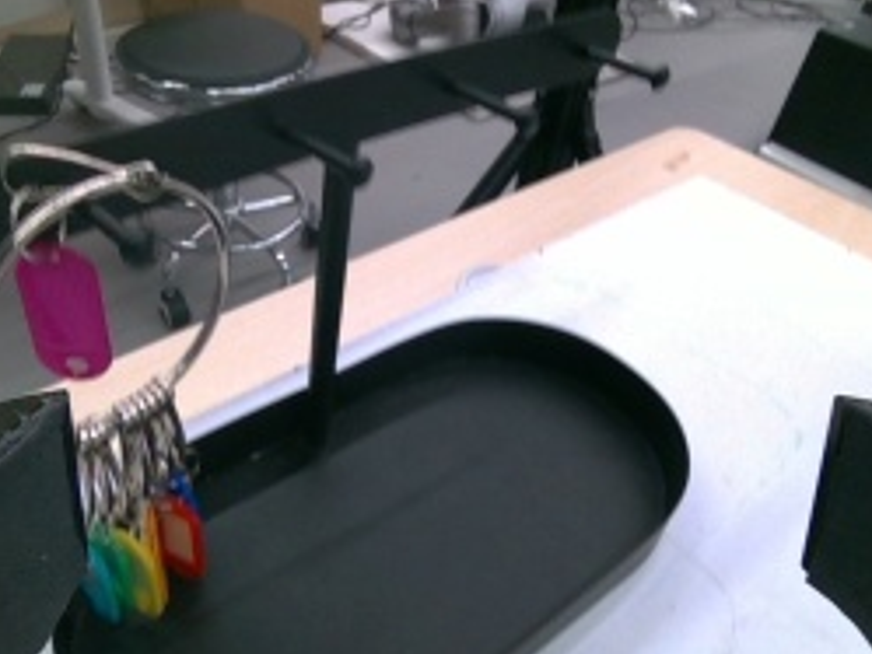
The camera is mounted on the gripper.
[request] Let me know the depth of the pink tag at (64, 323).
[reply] 209 millimeters
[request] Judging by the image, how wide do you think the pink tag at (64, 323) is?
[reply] 19 millimeters
